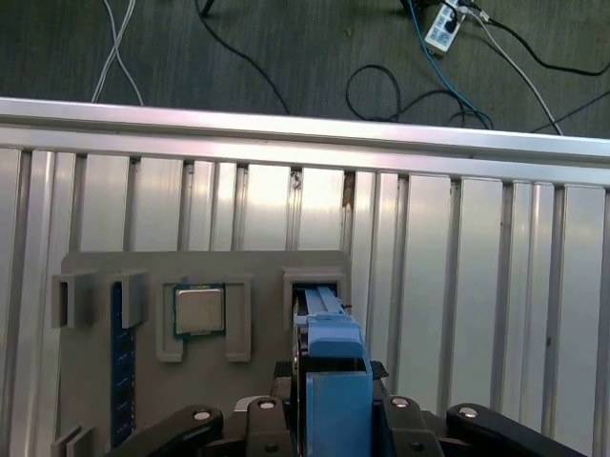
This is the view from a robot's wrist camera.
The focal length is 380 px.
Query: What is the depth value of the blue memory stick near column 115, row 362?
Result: The depth is 24.6 centimetres.
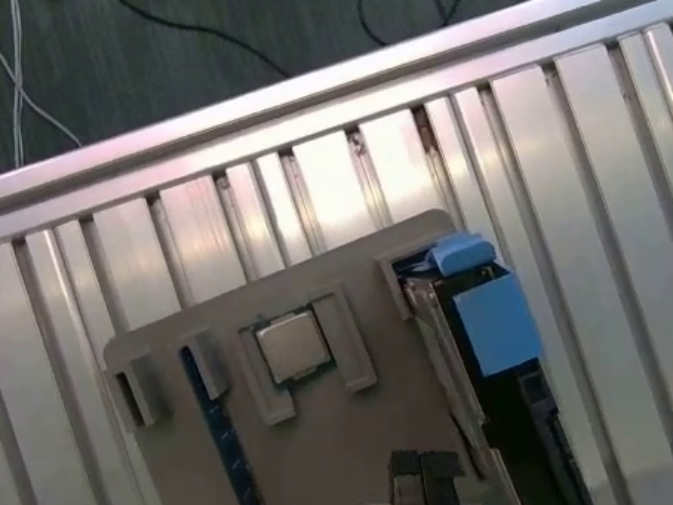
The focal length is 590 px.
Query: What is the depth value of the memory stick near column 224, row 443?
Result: The depth is 31.0 centimetres.
